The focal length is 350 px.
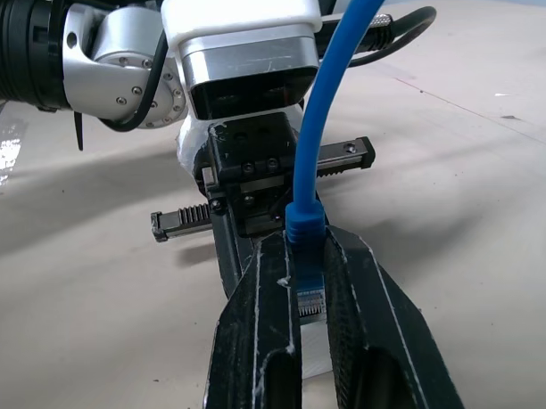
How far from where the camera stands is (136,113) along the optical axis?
0.192m

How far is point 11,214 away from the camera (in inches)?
8.59

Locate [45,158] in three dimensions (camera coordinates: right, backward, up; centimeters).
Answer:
(-17.7, -27.1, 3.6)

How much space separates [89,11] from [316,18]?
143 millimetres

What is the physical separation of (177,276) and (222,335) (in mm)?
111

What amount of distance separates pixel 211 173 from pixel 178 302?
6.0cm

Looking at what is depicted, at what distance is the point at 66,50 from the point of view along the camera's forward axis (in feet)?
0.563

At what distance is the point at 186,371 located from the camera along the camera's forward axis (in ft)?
0.430

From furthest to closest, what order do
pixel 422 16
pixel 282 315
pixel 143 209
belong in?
pixel 143 209, pixel 422 16, pixel 282 315

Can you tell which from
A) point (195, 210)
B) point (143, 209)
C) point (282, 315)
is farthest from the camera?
point (143, 209)

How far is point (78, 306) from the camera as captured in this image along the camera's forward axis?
0.158 meters

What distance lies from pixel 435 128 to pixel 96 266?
0.776 ft

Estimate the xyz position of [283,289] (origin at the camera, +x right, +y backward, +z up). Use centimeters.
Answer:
(0.2, -6.8, -1.6)

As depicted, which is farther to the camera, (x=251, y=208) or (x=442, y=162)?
(x=442, y=162)

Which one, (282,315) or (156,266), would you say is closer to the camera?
(282,315)

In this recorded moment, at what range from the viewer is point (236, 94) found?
0.110 metres

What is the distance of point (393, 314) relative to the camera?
0.207 feet

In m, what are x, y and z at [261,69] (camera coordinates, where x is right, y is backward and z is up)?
(-0.003, -0.098, 0.038)

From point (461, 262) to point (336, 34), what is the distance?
0.134 metres

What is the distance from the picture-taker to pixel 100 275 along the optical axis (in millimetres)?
172

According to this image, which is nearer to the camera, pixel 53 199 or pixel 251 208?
pixel 251 208

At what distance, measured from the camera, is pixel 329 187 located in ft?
0.689

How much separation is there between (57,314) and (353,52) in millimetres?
163
